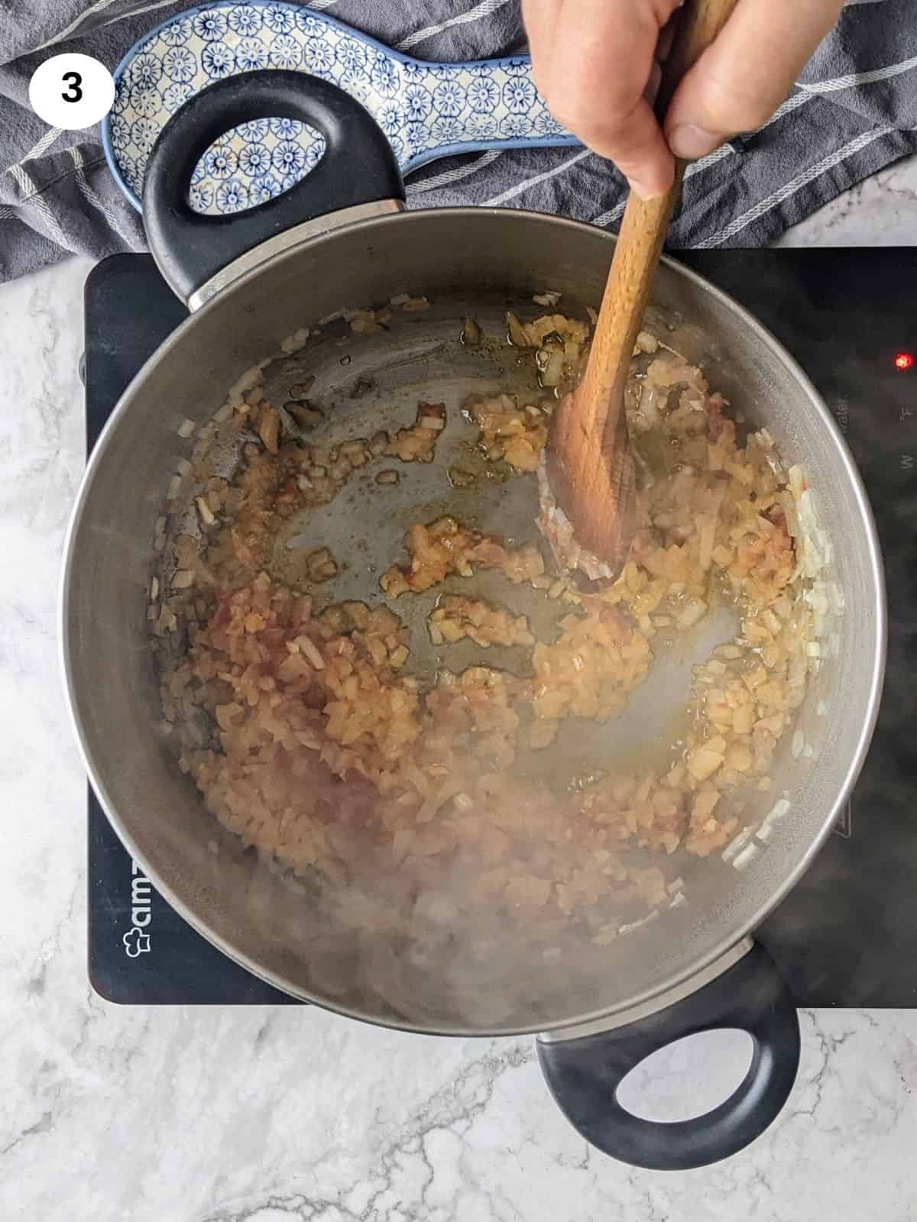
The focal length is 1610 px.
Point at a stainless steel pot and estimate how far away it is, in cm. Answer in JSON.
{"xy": [121, 681], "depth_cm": 53.1}
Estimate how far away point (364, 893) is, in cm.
55.7
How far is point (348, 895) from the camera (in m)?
0.557
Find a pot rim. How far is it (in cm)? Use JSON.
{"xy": [847, 769], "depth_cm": 49.2}
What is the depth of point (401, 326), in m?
0.573
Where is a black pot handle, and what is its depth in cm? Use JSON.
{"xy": [305, 201], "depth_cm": 48.9}
